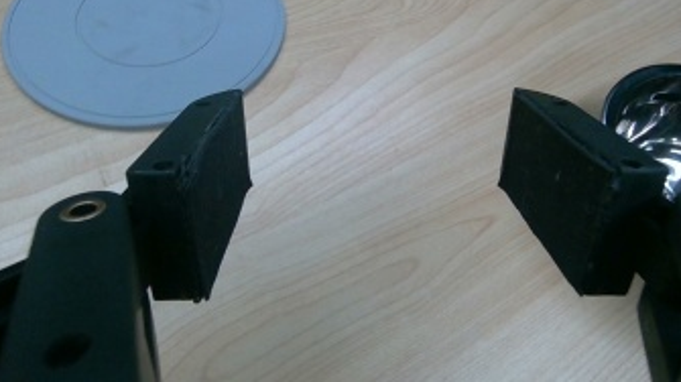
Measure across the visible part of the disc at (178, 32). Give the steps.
Physical size ≈ 15.8 cm
Endpoints: (3, 32), (283, 32)
Apparent size = 283 - 3 = 280 px
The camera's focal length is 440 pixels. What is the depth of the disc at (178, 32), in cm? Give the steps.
Distance = focal length * physical size / apparent size = 440 * 15.8 / 280 = 24.8 cm
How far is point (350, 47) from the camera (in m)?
0.281
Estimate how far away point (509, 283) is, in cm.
21.3
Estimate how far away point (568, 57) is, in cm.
30.4
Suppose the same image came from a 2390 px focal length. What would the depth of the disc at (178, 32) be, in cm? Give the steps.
Distance = focal length * physical size / apparent size = 2390 * 15.8 / 280 = 134.9 cm
